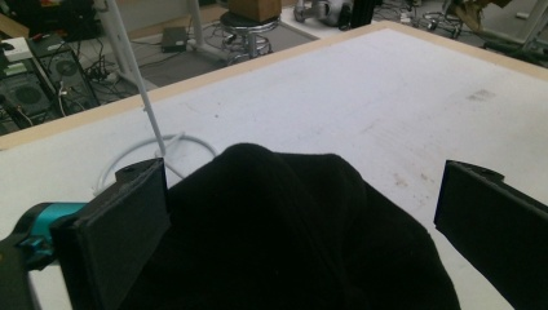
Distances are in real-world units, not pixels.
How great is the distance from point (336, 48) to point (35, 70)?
129.3 cm

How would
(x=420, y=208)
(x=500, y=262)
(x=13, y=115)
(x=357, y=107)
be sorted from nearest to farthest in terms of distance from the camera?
(x=500, y=262)
(x=420, y=208)
(x=357, y=107)
(x=13, y=115)

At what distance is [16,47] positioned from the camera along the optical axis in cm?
123.4

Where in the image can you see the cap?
[284, 238]

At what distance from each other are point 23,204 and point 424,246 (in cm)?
38.1

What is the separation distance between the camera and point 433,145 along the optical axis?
0.36 m

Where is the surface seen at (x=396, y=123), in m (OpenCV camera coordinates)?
(0.173, -0.045, 0.398)

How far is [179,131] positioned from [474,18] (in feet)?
8.70

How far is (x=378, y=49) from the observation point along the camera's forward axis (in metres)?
0.59

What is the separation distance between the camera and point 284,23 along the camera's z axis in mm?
2464

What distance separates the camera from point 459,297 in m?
0.23

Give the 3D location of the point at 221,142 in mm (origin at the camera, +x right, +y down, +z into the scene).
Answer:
(-69, -16, 368)

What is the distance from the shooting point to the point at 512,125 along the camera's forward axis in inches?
15.51

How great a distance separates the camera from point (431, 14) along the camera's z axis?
2398mm

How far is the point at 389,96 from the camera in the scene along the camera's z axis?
453 millimetres

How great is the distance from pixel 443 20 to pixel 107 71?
2.64m

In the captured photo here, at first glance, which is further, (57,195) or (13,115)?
(13,115)

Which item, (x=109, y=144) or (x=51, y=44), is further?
(x=51, y=44)
